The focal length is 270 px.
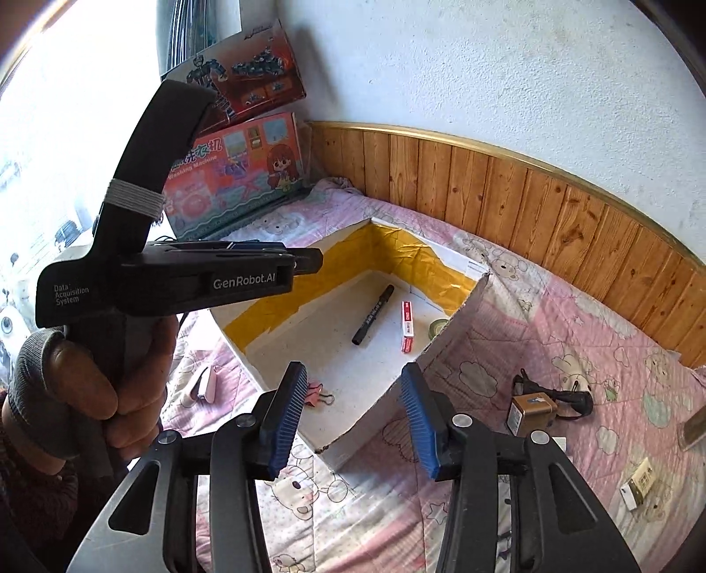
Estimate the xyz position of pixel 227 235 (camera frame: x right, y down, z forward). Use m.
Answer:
(-0.344, -0.178, 0.679)

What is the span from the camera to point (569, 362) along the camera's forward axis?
343 mm

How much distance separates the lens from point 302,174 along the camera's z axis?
0.849m

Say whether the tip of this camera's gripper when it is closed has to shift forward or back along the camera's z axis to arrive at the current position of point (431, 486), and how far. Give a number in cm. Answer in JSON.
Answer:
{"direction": "forward", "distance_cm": 12.1}

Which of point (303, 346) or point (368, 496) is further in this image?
point (303, 346)

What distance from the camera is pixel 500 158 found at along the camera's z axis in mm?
460

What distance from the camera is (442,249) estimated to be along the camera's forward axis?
0.386 metres

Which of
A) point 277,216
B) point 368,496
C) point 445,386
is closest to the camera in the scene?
point 368,496

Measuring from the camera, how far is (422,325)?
1.395 ft

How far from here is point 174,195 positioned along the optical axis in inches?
23.48

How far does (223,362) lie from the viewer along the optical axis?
39.2 centimetres

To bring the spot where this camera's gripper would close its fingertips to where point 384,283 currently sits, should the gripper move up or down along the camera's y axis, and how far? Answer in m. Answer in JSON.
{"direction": "up", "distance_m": 0.067}

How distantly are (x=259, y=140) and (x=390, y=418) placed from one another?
80.2 cm

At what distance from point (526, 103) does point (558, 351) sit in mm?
478

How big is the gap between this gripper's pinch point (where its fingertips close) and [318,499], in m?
0.230

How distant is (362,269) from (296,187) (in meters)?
0.531

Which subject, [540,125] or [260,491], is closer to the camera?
[260,491]

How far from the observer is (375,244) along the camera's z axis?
18.87 inches

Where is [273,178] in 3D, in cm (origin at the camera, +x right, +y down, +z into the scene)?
(-25.3, -38.9, 79.0)

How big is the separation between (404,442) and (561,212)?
534mm

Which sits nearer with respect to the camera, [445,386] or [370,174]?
[445,386]

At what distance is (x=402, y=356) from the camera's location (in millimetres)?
389

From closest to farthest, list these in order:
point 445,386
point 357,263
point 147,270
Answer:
point 147,270, point 445,386, point 357,263

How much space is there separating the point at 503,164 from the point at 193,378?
70.7 cm

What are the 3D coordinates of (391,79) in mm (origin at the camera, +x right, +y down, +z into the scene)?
(96, -542, 505)

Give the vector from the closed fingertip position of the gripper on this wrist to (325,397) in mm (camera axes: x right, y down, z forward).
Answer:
(-37, 95, 221)

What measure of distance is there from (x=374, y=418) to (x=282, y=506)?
16.2 cm
